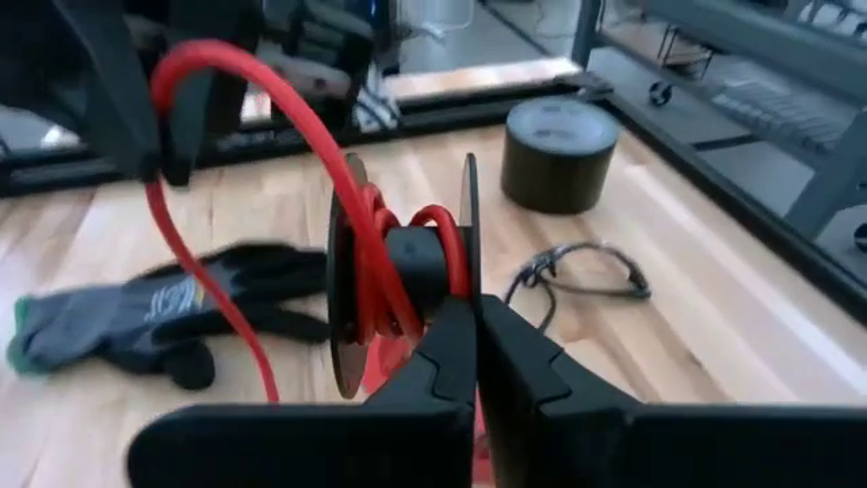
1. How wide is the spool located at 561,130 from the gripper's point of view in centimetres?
Around 9.8cm, I'd say.
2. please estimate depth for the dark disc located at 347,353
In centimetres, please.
It's 11.0cm away.
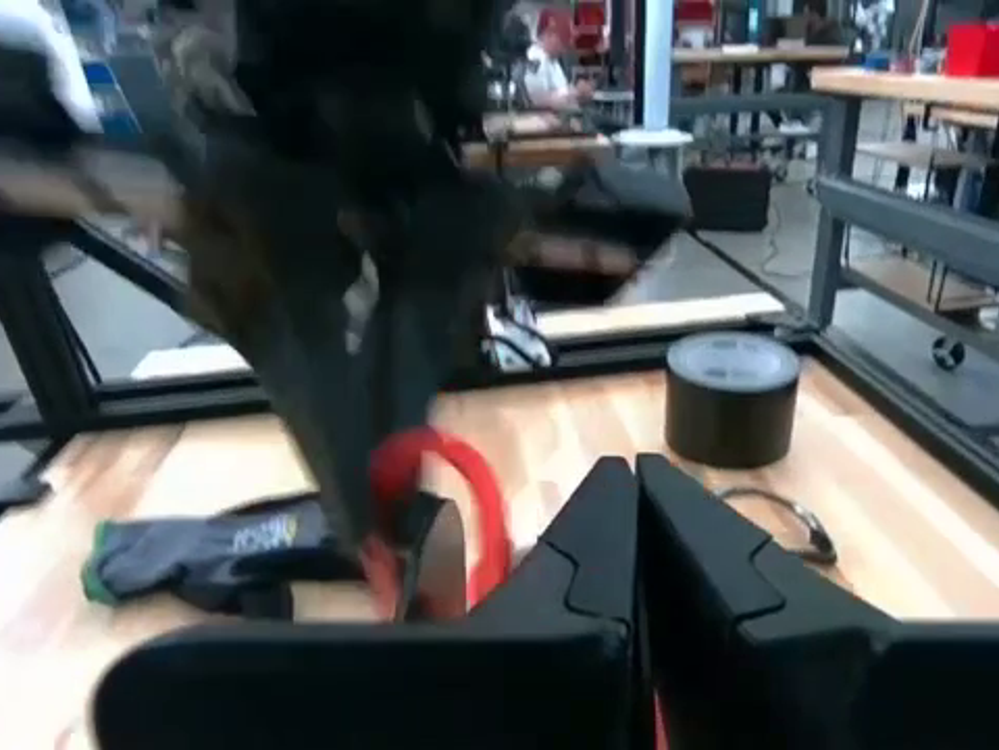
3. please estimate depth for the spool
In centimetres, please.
It's 52.7cm away.
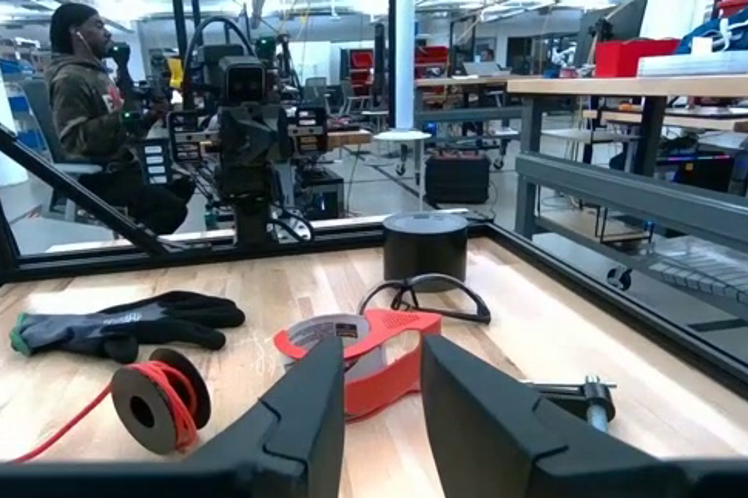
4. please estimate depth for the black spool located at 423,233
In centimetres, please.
It's 58.3cm away.
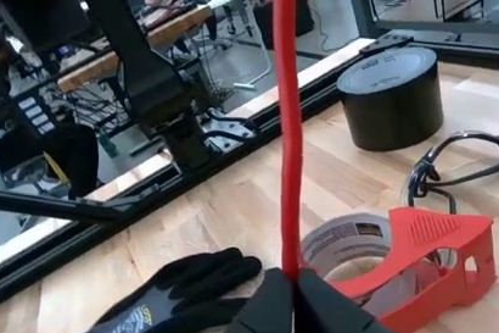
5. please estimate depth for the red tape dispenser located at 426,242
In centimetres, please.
It's 24.4cm away.
